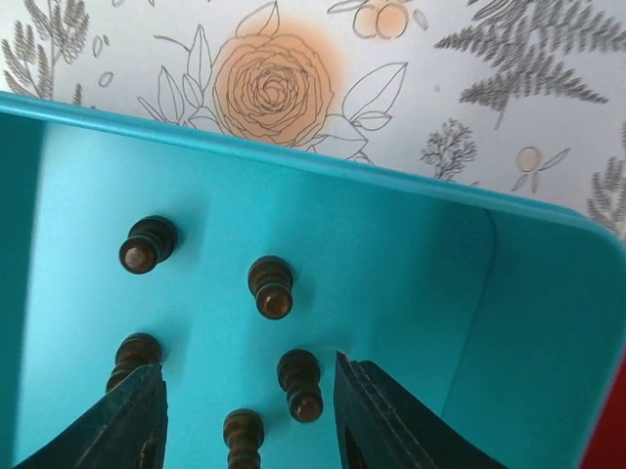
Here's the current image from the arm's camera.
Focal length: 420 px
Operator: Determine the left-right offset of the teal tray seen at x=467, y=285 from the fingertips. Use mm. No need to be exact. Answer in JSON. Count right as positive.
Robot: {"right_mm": 75}
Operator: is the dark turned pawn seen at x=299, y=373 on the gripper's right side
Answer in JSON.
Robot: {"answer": true}
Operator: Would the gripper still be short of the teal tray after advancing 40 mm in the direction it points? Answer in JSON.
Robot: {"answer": true}
